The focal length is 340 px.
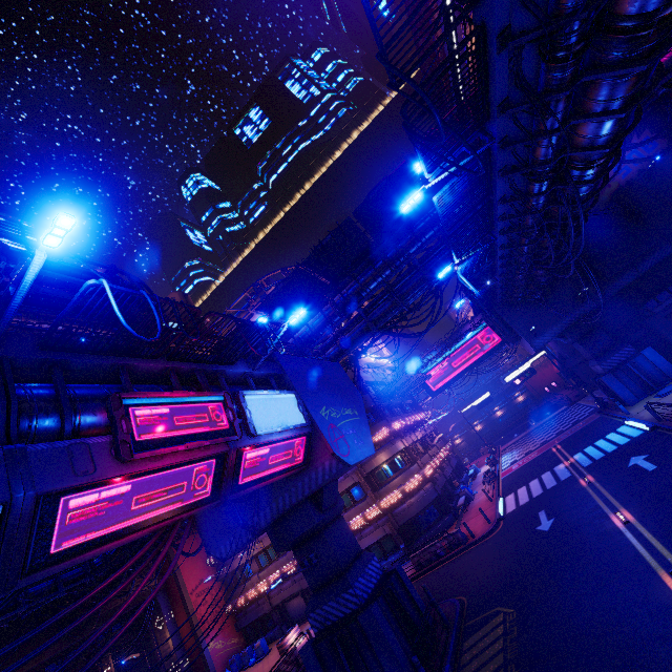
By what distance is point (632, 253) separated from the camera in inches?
1079

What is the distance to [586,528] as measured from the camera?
1463cm

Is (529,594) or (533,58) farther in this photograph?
(529,594)

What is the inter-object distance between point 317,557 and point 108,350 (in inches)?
493

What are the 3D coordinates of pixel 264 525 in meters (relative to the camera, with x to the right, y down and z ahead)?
(-3.36, 8.84, 15.68)

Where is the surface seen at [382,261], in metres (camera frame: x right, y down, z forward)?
(3.29, -5.22, 23.69)

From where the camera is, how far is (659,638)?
26.6 feet

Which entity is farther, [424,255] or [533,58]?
[424,255]

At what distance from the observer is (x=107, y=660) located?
33438 mm

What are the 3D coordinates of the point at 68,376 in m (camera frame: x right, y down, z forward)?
(-6.60, 1.00, 8.30)

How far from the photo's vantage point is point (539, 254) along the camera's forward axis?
65.2 feet

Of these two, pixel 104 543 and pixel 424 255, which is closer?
pixel 104 543

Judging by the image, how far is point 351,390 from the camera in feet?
67.8

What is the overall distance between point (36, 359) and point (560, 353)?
5538 cm

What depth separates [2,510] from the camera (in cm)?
546

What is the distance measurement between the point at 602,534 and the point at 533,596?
3.78m

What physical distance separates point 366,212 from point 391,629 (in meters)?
20.5

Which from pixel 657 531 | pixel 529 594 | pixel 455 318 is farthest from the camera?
pixel 455 318

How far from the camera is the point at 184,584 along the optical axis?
31.8 metres

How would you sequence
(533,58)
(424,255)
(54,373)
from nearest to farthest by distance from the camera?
1. (54,373)
2. (533,58)
3. (424,255)

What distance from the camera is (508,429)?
201 ft

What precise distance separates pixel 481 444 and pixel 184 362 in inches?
2645

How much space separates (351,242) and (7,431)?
19.3m
